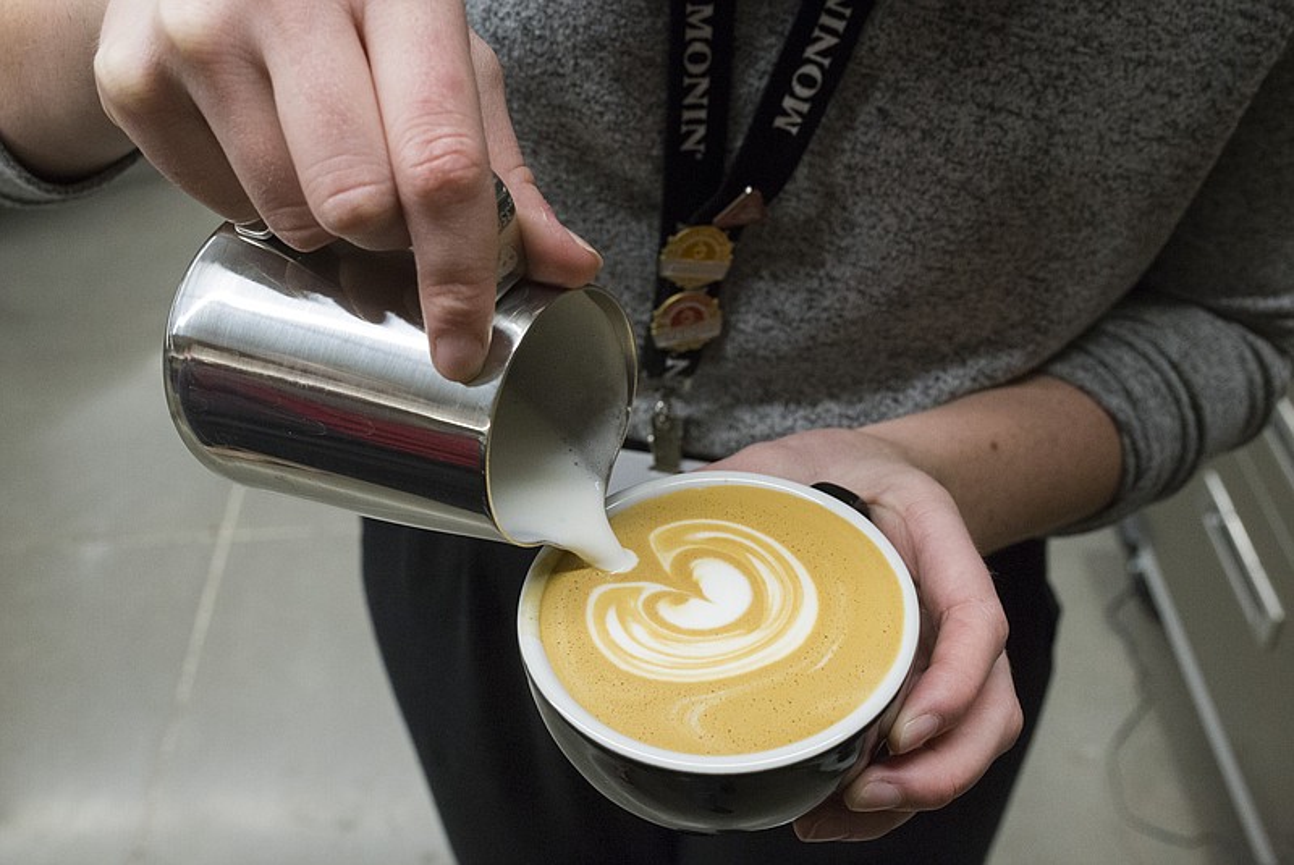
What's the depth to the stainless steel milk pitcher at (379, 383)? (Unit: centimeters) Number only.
40.0
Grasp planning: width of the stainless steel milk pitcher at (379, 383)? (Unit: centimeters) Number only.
9.0
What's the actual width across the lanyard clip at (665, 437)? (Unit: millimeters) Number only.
12
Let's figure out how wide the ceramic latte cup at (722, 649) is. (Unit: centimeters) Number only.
11.0
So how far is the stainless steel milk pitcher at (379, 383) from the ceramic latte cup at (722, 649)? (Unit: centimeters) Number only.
12.5
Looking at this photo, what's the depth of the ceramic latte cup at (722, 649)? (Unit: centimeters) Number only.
44.8
